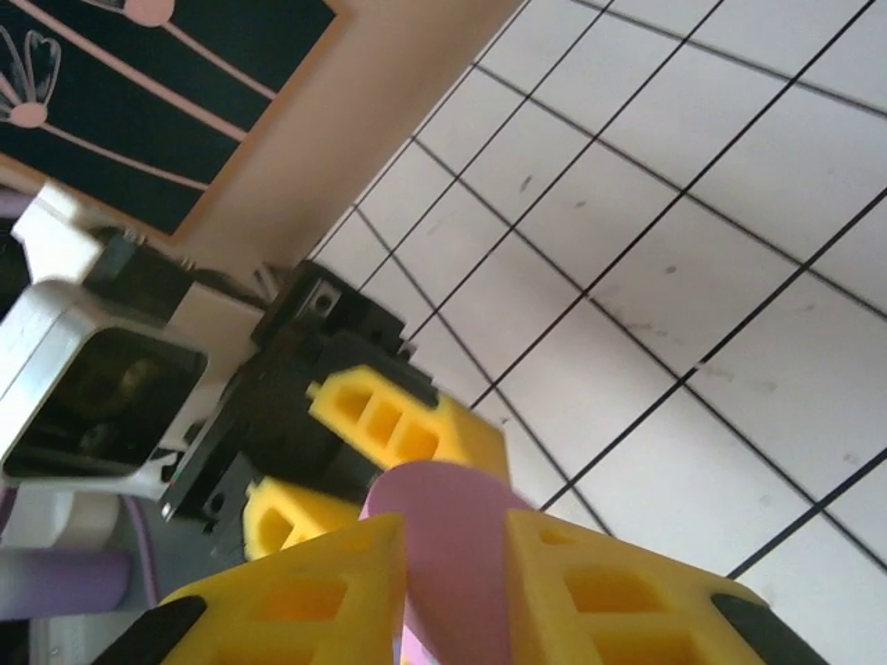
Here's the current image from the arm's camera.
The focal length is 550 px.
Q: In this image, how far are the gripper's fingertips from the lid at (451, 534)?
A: 0.6 cm
